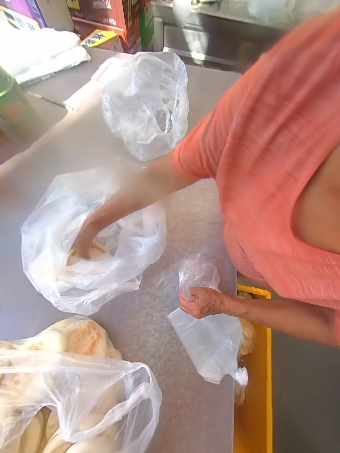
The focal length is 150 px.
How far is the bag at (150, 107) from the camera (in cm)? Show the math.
Opposite edges: (145, 52), (145, 161)
Physical size: about 39.0 cm
Apparent size = 161 - 52 = 109 px
Depth = focal length * physical size / apparent size = 150 * 39.0 / 109 = 53.7 cm
